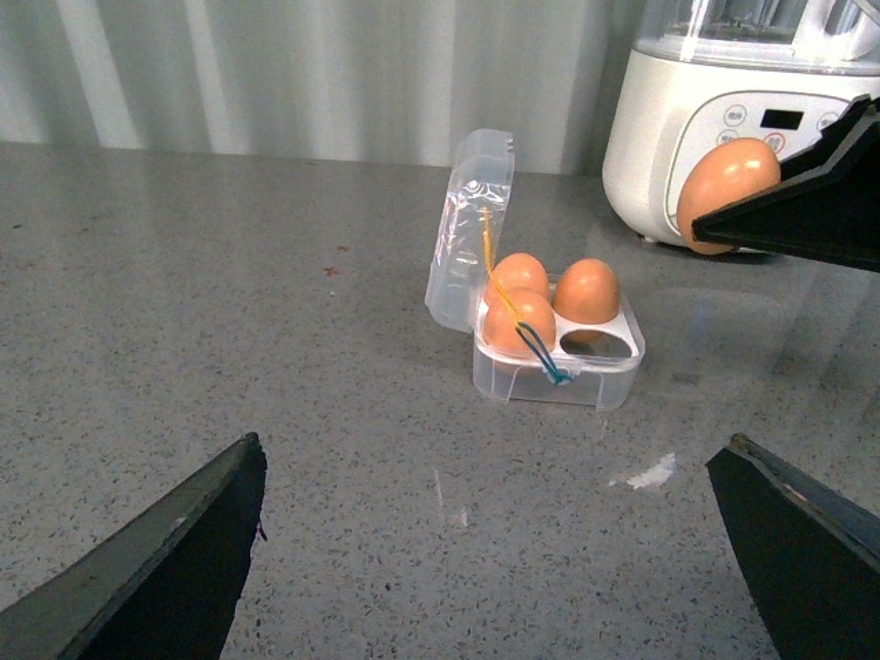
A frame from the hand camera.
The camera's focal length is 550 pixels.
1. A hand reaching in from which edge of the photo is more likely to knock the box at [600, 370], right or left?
right
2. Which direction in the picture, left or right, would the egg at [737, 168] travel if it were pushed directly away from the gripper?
right
